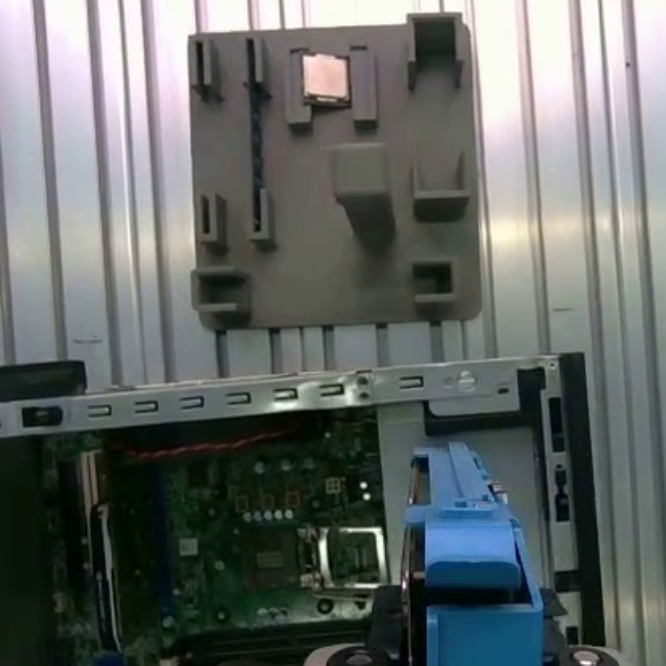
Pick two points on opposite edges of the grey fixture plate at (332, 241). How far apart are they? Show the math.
True size ≈ 21.6 cm
Edge pixels: (325, 30), (338, 324)
Size in the image = √((338 − 325)² + (324 − 30)²) = 294 px
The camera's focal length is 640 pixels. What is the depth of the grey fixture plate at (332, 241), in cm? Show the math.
Distance from the camera = focal length × true size / size in the image = 640 × 21.6 / 294 = 47.0 cm
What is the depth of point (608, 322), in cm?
47.9
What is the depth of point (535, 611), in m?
0.120
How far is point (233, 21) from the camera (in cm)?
47.7
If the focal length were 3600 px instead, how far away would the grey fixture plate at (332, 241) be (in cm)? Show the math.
Distance from the camera = focal length × true size / size in the image = 3600 × 21.6 / 294 = 264.5 cm
